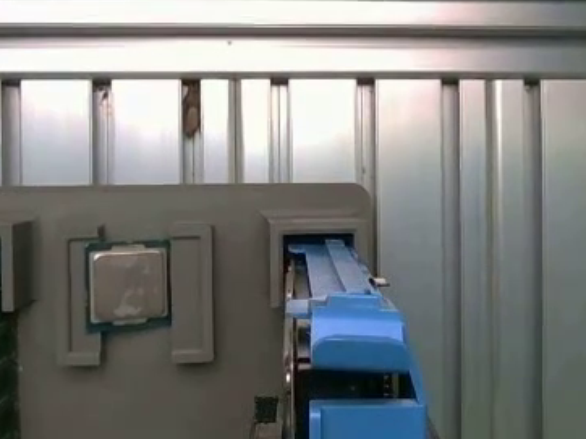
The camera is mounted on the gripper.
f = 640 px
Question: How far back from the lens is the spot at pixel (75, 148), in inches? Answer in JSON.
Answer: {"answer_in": 11.3}

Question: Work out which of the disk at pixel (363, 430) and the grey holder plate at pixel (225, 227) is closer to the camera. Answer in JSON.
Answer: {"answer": "disk"}

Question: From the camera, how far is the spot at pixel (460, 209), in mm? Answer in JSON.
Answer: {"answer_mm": 303}

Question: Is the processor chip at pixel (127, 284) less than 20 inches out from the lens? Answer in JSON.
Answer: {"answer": true}

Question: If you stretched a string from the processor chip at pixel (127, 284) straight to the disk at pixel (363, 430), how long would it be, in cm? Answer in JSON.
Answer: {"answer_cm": 18.1}

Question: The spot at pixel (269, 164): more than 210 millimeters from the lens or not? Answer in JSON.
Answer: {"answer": true}

